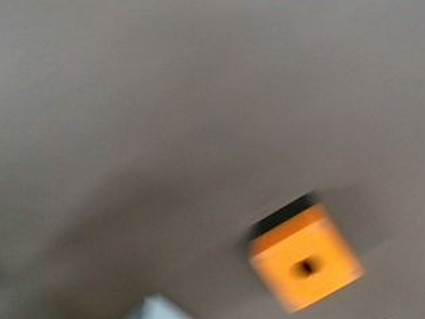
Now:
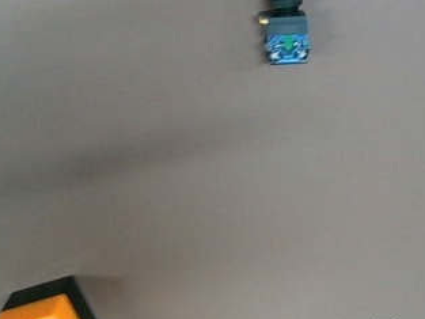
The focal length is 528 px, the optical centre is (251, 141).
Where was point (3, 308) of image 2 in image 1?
[253, 237]
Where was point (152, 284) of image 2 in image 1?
[385, 184]
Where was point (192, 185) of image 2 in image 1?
[410, 70]
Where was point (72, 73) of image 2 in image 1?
out of view
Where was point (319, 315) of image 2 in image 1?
out of view
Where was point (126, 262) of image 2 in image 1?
[357, 167]
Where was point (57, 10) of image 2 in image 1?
out of view
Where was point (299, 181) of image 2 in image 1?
out of view
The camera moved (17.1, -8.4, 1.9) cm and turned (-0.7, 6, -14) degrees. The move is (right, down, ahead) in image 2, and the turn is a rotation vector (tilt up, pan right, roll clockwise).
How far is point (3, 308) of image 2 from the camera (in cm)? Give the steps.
In image 1: (253, 237)
Lens distortion: small
Corrected for the turn = (253, 237) rotated by (0.7, -6, 14) degrees = (175, 222)
Shift in x = 175 − 3 = 172 px
Pixels from centre = 175 − 251 = -76 px
Depth = (focal length × move right − pixels from centre × move ahead) ÷ shift = (528 × 17.1 − (-76) × 1.9) ÷ 172 = (9028.8 − (-144.4)) ÷ 172 = 9173.2 ÷ 172 = 53.3 cm
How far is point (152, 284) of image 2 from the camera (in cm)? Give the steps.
In image 1: (385, 184)
Lens distortion: small
Corrected for the turn = (385, 184) rotated by (0.7, -6, 14) degrees = (315, 201)
Shift in x = 315 − 152 = 163 px
Pixels from centre = 315 − 251 = 64 px
Depth = (focal length × move right − pixels from centre × move ahead) ÷ shift = (528 × 17.1 − 64 × 1.9) ÷ 163 = (9028.8 − 121.6) ÷ 163 = 8907.2 ÷ 163 = 54.6 cm
